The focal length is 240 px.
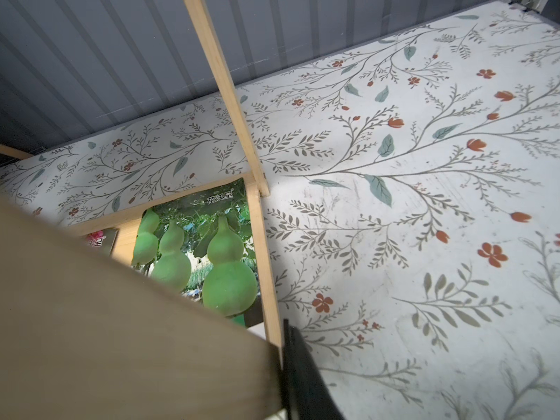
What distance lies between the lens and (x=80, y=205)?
317 millimetres

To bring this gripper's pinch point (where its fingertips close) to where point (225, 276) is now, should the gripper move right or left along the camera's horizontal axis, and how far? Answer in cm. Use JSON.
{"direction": "left", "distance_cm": 4.0}

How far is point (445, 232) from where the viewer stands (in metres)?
0.20

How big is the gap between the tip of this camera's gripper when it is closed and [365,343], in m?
0.11

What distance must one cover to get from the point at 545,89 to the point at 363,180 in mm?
203

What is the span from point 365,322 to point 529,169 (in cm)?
18.9

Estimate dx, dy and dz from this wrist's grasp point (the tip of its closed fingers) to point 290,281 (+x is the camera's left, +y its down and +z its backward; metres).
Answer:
(-0.013, 0.008, -0.109)

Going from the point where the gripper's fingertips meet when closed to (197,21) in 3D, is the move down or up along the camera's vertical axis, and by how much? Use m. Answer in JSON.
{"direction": "up", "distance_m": 0.151}

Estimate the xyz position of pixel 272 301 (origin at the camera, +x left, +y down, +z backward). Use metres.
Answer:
(0.007, 0.063, -0.175)

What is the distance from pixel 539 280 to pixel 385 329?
10.7cm

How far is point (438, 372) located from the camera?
156mm

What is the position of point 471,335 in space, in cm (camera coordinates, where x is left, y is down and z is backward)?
(-12.5, 7.6, -16.3)

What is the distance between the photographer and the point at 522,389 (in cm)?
14.6

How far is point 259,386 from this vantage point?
0.07m

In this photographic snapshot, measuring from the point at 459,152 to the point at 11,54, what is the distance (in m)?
0.63

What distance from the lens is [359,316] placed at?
181 millimetres

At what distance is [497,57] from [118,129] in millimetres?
556

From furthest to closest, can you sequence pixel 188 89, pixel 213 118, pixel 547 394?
pixel 188 89, pixel 213 118, pixel 547 394

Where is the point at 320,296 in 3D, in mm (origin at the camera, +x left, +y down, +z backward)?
(-32, 65, -194)

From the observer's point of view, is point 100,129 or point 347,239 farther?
point 100,129

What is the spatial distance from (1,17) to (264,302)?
1.690 feet

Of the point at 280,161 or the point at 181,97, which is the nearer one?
the point at 280,161

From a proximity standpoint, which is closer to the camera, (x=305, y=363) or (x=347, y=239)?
(x=305, y=363)

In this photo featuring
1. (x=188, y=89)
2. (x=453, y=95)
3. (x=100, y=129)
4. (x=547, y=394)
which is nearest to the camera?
(x=547, y=394)

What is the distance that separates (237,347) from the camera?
0.06 metres

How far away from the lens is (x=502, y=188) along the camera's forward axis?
0.21 m

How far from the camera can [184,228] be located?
22.8 centimetres
